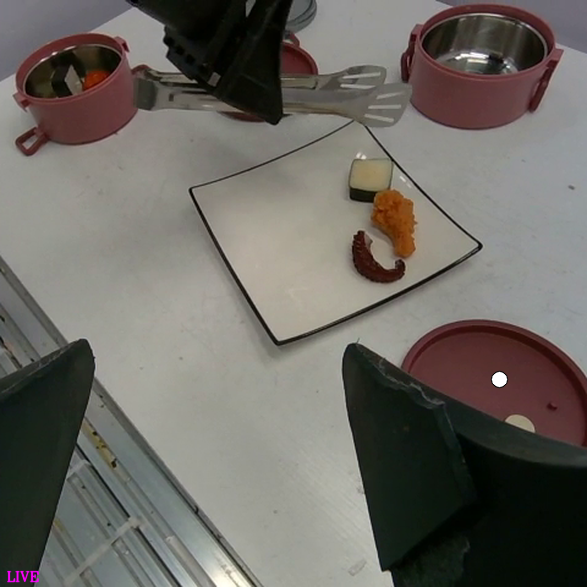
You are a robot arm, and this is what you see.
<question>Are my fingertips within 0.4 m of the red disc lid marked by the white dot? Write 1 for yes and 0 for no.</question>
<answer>1</answer>
